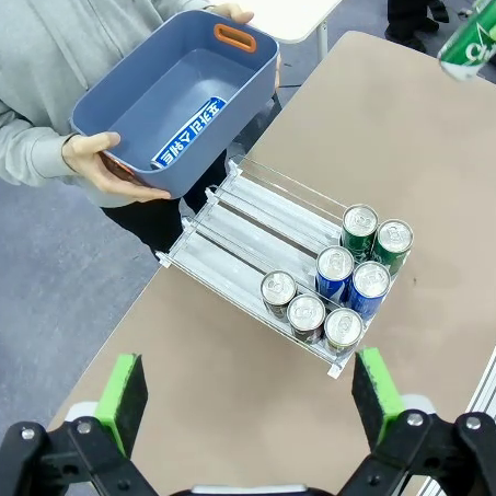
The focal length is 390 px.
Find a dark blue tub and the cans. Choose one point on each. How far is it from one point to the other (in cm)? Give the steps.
Dark blue tub: pixel (173, 96), depth ≈ 62.7 cm
Cans: pixel (336, 288), depth ≈ 54.7 cm
Gap across the image ≈ 39.8 cm
Depth gap = 62.7 - 54.7 = 8.0 cm
Distance = √(gap across the image² + depth gap²) = √(39.8² + 8.0²) = 40.6 cm
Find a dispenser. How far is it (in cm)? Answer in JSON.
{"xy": [260, 229], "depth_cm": 72.1}
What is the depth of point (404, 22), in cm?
193.0
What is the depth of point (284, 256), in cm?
69.1
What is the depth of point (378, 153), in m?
0.752
